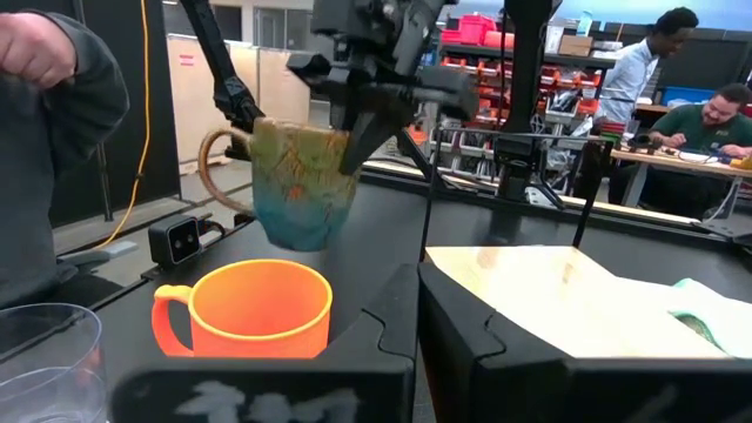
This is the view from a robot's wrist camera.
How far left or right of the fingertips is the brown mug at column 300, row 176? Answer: left 2.9 inches
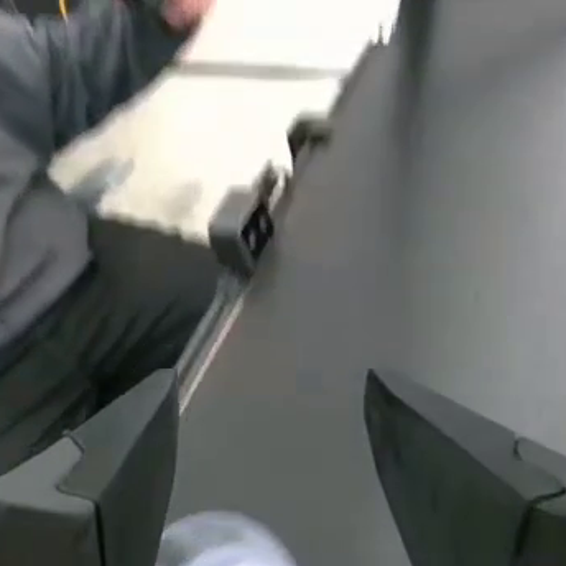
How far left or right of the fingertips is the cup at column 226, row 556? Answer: left 0.2 inches
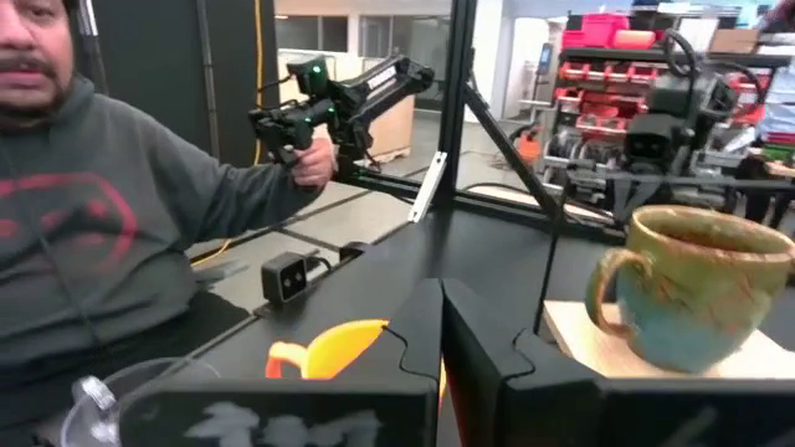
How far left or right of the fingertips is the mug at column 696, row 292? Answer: right 7.7 inches
